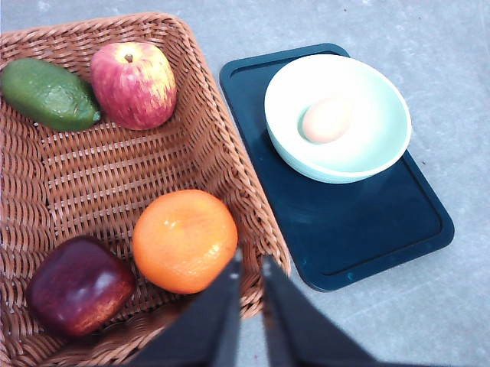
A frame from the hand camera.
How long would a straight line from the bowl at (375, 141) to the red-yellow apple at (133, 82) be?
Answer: ~23.2 cm
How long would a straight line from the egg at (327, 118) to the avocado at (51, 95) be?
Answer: ~25.4 cm
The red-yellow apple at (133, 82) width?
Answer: ~6.7 cm
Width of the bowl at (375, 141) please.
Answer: ~13.7 cm
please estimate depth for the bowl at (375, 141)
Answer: ~34.8 cm
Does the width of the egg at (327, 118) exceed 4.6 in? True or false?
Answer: false
